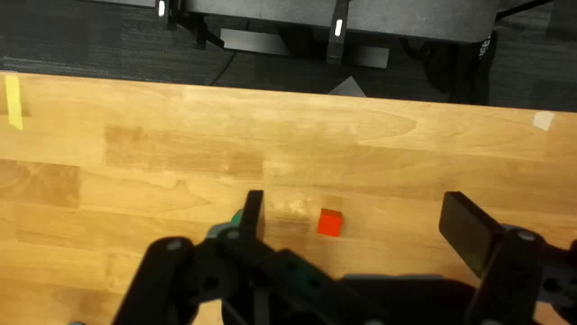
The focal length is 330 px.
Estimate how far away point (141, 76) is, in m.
1.395
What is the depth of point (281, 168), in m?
0.527
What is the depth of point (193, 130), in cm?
53.5
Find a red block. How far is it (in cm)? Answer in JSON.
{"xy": [330, 222], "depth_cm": 50.2}
